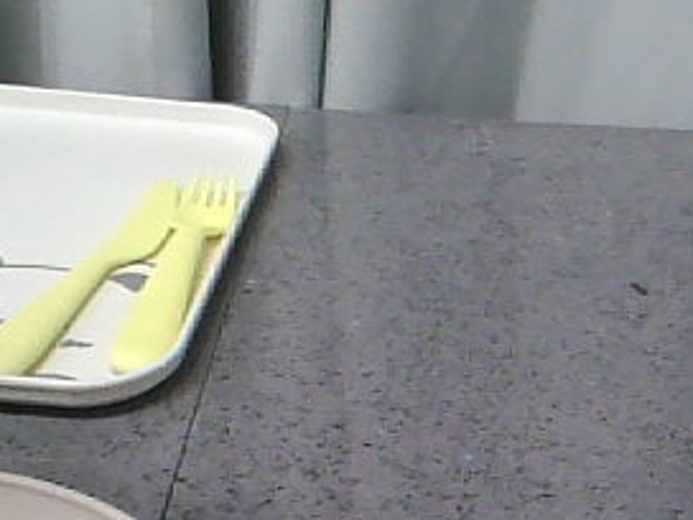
Question: How far into the scene is the spot at pixel <250, 174>, counting from the camera? Tell me briefly.
Answer: Maybe 60.1 centimetres.

Question: What's nearer the camera in this picture, the spot at pixel <319, 444> or the spot at pixel <447, 118>? Tell me briefly.
Answer: The spot at pixel <319, 444>.

Question: Camera-to-spot at pixel <332, 95> range? Tell me briefly.
Answer: Looks like 70.7 centimetres.

Question: Quick one: depth of the spot at pixel <447, 238>? Tell me briefly.
Answer: Looks like 56.0 centimetres.

